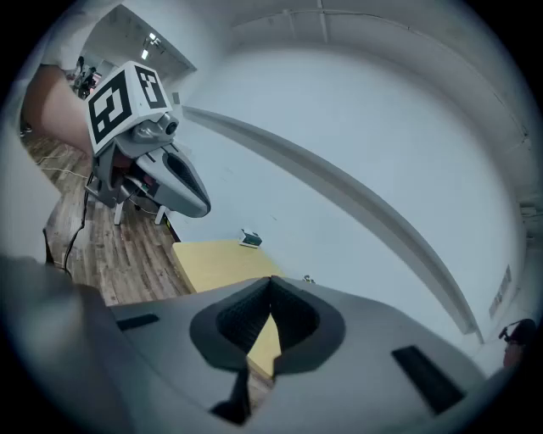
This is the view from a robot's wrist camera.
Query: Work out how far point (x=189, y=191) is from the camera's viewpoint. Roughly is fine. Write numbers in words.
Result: Five inches.
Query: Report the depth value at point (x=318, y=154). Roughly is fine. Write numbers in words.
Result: Twenty-eight inches.
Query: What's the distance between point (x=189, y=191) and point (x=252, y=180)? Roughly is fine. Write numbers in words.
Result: Thirty-seven inches.
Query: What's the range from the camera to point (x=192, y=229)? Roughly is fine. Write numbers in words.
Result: Forty-nine inches.
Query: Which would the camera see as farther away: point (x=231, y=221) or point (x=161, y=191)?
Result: Point (x=231, y=221).
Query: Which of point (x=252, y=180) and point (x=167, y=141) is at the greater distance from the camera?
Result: Point (x=252, y=180).
